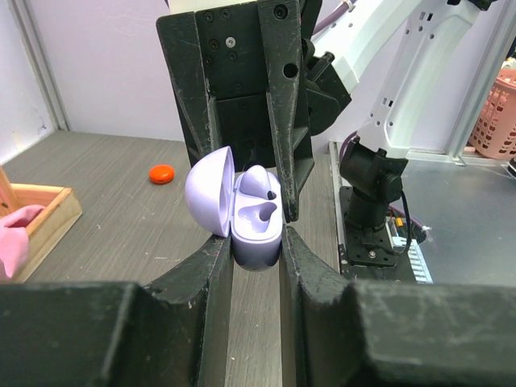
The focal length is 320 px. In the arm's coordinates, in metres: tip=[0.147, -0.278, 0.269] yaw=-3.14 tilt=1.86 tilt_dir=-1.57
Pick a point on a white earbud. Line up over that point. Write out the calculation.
White earbud: pixel (255, 185)
Where the gripper would land: (253, 230)
Gap right in the picture ≈ 0.001 m
Gap up in the picture ≈ -0.001 m
Picture right, in the arm's axes = (cos(yaw), sin(yaw)) = (cos(-3.14), sin(-3.14)) = (-1.000, -0.002)
Picture up, in the arm's axes = (-sin(yaw), cos(yaw)) = (0.002, -1.000)
Move = gap right × picture right + gap up × picture up = 0.001 × (-1.000, -0.002) + (-0.001) × (0.002, -1.000) = (-0.001, 0.001) m
Goal = tip + move = (0.147, -0.278) + (-0.001, 0.001) = (0.146, -0.277) m
Distance to move = √((-0.001)² + 0.001²) = 0.001 m
Lined up to begin with (within 0.02 m)? 0.001 < 0.02, so yes
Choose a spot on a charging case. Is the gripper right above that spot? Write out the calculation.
Charging case: pixel (222, 210)
Where the gripper would land: (253, 230)
Gap right in the picture ≈ -0.011 m
Gap up in the picture ≈ -0.019 m (measured parallel to the ground, though from here the point appears above the landing spot)
Picture right, in the arm's axes = (cos(yaw), sin(yaw)) = (cos(-3.14), sin(-3.14)) = (-1.000, -0.002)
Picture up, in the arm's axes = (-sin(yaw), cos(yaw)) = (0.002, -1.000)
Move = gap right × picture right + gap up × picture up = -0.011 × (-1.000, -0.002) + (-0.019) × (0.002, -1.000) = (0.011, 0.019) m
Goal = tip + move = (0.147, -0.278) + (0.011, 0.019) = (0.158, -0.259) m
Distance to move = √(0.011² + 0.019²) = 0.022 m
Lined up (within 0.02 m)? 0.022 ≥ 0.02, so no
